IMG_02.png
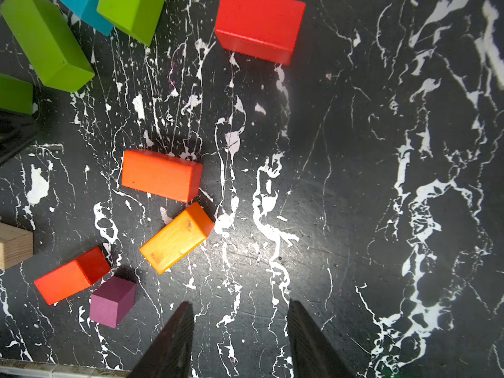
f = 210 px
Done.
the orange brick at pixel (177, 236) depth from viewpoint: 18.1 centimeters.
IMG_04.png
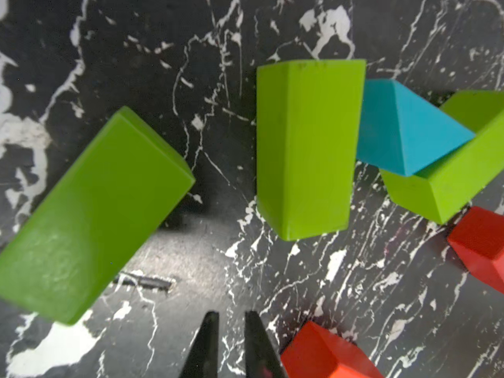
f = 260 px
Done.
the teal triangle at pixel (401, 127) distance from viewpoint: 10.1 centimeters.
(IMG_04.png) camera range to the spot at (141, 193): 7.2 centimeters.
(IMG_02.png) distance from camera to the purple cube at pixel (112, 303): 20.1 centimeters.
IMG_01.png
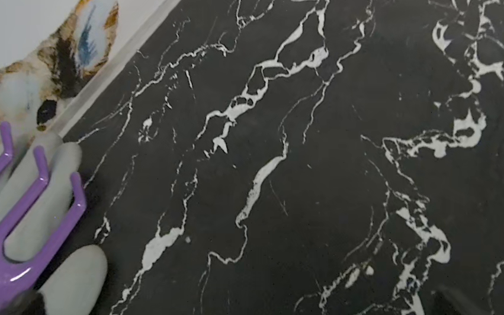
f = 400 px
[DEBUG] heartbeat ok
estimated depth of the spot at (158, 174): 25.9 centimeters.
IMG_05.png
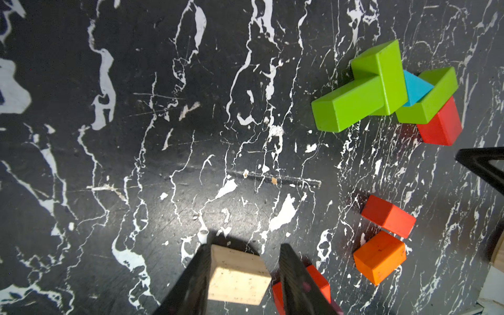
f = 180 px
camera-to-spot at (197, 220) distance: 16.4 centimeters.
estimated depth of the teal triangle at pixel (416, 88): 18.4 centimeters.
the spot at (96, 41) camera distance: 11.8 centimeters.
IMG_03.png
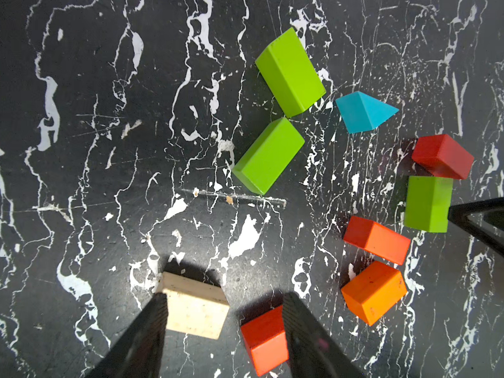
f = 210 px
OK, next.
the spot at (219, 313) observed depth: 17.5 centimeters.
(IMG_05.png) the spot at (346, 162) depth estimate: 21.1 centimeters.
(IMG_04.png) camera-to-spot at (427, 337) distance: 21.6 centimeters.
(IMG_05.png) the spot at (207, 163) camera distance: 15.7 centimeters.
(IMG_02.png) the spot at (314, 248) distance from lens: 20.5 centimeters.
